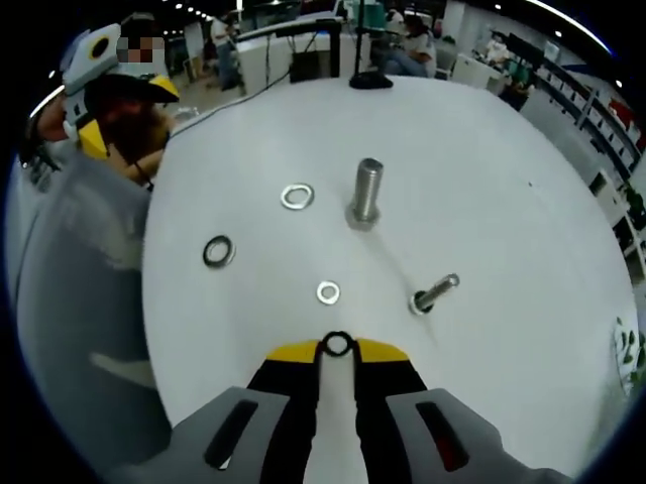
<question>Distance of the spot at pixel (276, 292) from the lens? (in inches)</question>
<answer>7 in</answer>
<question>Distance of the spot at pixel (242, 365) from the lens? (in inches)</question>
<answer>5 in</answer>
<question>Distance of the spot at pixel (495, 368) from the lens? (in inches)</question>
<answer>5 in</answer>
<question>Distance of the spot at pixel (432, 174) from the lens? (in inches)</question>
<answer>9 in</answer>
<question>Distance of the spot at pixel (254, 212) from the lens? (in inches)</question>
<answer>8 in</answer>
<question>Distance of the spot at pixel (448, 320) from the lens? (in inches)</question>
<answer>6 in</answer>
